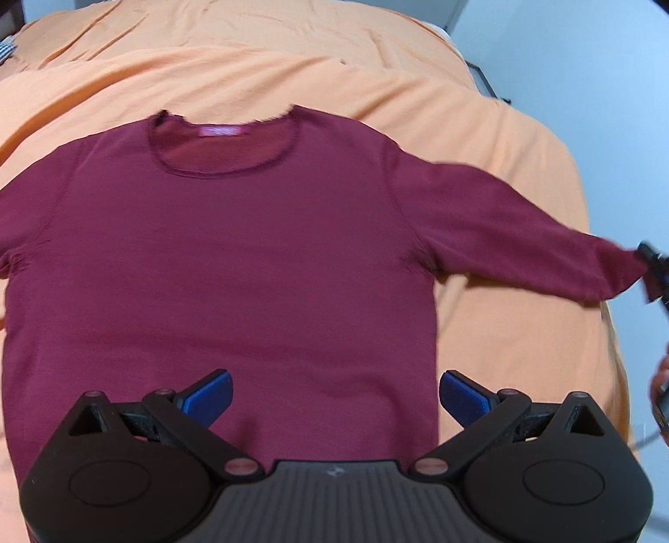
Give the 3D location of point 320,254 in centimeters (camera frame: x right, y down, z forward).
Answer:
(-1.3, -1.6, 31.0)

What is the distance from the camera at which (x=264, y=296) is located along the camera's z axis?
0.915 ft

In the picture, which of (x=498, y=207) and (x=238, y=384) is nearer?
(x=238, y=384)

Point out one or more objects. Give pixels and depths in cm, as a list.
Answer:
- orange bed cover (290, 71): 41.1 cm
- dark red long-sleeved sweater (229, 263): 28.3 cm

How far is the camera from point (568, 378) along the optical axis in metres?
0.307

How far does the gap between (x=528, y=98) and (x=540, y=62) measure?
26.5cm

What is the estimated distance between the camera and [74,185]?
0.270 m

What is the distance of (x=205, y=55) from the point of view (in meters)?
0.394

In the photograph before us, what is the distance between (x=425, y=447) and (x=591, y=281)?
33.2 centimetres

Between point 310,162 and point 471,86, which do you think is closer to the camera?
point 310,162

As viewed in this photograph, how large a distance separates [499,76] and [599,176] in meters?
1.151

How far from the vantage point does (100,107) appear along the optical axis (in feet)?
1.051

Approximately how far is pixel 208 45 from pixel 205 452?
0.890 meters

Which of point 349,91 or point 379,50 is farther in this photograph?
point 379,50

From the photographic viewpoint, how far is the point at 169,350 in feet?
0.773

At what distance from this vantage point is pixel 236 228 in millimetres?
299

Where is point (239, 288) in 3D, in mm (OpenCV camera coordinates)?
(-83, 14, 276)

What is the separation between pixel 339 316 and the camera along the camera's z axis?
28.8 centimetres
